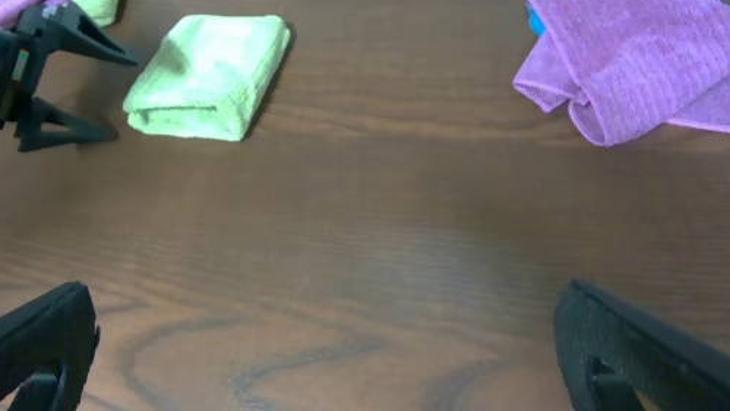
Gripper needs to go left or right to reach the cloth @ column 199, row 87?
left
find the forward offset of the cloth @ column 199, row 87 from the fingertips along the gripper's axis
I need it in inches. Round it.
approx. 15 in
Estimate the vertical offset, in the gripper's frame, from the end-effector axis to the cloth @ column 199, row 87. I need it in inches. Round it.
down: 3 in
